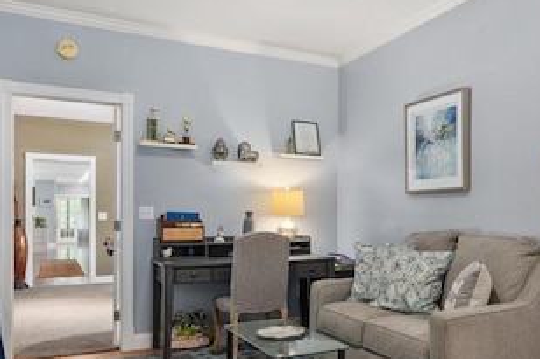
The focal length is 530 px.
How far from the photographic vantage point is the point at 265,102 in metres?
5.09

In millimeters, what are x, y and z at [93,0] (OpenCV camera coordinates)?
(-1245, -1294, 4319)

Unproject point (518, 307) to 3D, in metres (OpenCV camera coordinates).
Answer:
(1.27, 0.65, 2.50)

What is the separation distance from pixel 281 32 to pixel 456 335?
3214 millimetres

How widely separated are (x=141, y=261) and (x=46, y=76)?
160cm

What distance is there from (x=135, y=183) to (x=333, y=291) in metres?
1.96

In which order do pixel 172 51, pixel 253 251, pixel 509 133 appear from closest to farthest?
1. pixel 509 133
2. pixel 253 251
3. pixel 172 51

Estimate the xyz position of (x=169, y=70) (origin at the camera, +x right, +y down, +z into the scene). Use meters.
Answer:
(-0.81, -0.91, 4.84)

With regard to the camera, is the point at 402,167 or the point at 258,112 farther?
the point at 258,112

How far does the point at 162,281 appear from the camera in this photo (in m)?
4.17

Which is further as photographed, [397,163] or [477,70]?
[397,163]

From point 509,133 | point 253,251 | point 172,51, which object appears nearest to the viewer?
point 509,133

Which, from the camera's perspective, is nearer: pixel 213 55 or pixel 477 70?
pixel 477 70

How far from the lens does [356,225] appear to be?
195 inches

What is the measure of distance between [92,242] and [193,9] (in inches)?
235

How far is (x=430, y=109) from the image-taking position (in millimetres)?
3881

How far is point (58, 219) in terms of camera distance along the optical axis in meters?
10.8

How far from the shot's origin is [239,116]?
5.00 meters

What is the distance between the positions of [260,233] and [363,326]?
126 centimetres

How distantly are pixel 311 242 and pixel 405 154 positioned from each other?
1417mm

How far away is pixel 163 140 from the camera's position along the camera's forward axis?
15.4ft

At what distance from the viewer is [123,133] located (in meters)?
4.65

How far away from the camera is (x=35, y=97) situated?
4.53 meters
